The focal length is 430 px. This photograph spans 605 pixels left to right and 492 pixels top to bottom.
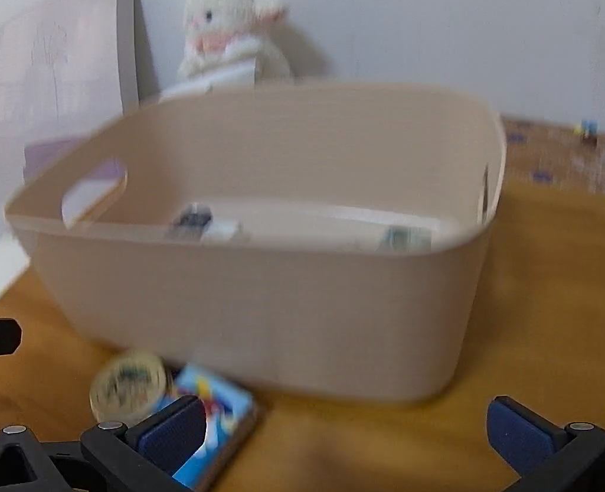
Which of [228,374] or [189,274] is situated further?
[228,374]

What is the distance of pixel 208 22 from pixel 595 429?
0.591 m

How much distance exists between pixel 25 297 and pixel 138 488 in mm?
389

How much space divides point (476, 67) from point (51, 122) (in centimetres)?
76.7

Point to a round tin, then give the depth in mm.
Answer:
(128, 377), 244 mm

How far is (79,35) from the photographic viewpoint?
0.656 meters

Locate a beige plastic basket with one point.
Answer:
[261, 296]

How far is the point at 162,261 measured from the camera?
182 mm

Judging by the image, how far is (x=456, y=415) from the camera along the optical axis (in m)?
0.215

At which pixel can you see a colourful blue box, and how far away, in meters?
(220, 433), 0.206 meters

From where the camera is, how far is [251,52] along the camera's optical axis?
516mm

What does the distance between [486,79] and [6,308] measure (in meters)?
0.631

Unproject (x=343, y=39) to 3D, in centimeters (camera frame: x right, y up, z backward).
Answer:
(5.2, 29.7, -58.5)

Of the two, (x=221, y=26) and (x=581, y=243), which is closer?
(x=581, y=243)

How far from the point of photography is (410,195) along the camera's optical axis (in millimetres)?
343

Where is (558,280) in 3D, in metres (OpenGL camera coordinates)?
(0.187, -0.022, -0.286)

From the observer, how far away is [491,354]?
9.61 inches

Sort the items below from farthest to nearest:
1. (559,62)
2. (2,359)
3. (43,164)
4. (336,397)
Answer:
(43,164), (559,62), (2,359), (336,397)

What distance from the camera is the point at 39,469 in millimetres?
64

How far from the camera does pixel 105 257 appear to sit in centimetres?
19.6
